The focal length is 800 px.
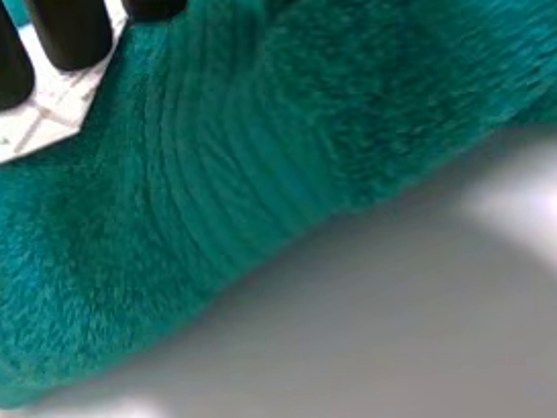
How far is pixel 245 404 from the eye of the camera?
0.563ft

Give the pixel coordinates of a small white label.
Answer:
[45, 107]

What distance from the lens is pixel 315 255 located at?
186mm

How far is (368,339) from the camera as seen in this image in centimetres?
16.8

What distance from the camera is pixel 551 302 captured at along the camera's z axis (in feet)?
0.51

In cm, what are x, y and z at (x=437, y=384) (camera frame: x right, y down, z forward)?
(3.1, 3.4, 15.6)

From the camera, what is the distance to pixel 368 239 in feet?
0.60

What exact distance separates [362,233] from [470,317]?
3.4 cm

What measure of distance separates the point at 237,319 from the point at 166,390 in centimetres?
2.4

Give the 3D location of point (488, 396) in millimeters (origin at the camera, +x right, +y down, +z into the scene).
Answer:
(39, 35, 150)

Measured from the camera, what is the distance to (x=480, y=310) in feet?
0.53

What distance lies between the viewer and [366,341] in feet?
0.55

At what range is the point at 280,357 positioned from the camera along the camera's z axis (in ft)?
0.58
